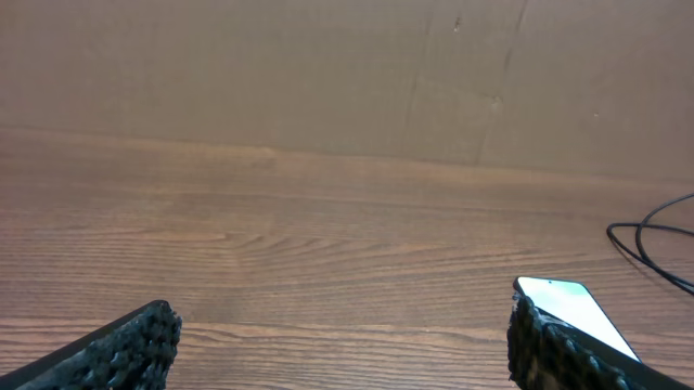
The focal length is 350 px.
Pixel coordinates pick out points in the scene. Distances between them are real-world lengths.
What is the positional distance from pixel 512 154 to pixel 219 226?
1.747 feet

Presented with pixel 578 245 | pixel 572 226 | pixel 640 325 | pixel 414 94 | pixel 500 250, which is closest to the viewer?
pixel 640 325

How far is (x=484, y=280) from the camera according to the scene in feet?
1.23

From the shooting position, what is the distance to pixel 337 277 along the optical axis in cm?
35.4

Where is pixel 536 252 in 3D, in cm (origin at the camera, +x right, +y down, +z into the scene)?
(23.2, 7.0, 43.1)

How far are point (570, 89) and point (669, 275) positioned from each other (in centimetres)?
33.9

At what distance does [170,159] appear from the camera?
535 mm

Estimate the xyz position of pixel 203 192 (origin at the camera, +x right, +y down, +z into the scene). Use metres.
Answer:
(-0.191, -0.005, 0.465)

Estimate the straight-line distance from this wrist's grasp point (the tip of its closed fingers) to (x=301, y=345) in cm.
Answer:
21.0

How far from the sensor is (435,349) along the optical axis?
0.964ft

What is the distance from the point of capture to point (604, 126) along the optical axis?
0.64 metres

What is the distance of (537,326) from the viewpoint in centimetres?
8.4

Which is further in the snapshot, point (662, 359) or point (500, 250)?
point (500, 250)

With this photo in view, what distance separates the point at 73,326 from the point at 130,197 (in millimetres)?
199

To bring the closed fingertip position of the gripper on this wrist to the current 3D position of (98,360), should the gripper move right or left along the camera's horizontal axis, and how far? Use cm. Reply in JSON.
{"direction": "left", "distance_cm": 4.7}

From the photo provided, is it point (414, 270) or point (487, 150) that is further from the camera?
point (487, 150)

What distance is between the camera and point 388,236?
0.43m

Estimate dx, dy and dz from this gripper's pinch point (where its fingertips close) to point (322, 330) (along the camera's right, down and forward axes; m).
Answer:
(-0.021, 0.080, 0.202)

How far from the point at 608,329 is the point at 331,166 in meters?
0.41

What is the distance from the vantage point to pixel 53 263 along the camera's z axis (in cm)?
32.8

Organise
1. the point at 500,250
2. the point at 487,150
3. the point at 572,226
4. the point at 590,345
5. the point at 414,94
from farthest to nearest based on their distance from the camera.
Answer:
1. the point at 487,150
2. the point at 414,94
3. the point at 572,226
4. the point at 500,250
5. the point at 590,345

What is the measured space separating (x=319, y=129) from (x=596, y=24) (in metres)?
0.48

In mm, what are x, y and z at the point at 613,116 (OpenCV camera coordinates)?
(484, -145, 636)

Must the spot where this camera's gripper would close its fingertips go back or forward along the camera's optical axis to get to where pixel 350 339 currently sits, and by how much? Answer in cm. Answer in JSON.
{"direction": "forward", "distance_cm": 19.8}

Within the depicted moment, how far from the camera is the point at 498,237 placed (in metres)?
0.45

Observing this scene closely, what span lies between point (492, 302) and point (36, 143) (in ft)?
2.21

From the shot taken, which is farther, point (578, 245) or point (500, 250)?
point (578, 245)
